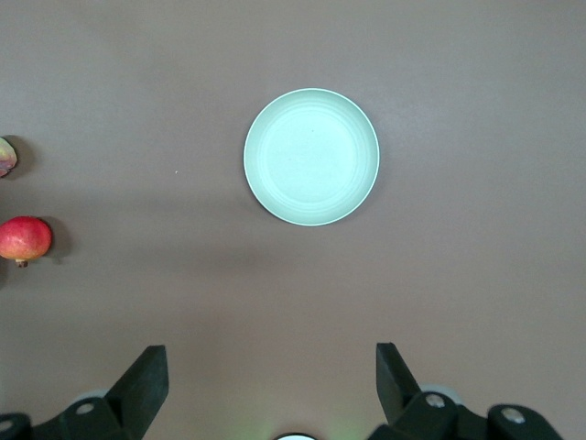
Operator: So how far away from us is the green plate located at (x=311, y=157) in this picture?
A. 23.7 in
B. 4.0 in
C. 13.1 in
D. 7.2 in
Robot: A. 23.7 in
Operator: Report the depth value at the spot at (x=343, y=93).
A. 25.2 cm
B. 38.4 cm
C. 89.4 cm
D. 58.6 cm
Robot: D. 58.6 cm
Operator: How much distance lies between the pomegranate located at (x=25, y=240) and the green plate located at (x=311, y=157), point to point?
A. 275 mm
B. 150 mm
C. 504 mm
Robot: C. 504 mm
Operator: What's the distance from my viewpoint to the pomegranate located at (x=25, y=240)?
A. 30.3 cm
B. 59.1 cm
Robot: B. 59.1 cm
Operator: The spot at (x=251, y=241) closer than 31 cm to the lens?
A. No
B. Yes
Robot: A. No
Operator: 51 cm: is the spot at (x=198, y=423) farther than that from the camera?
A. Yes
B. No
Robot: A. Yes
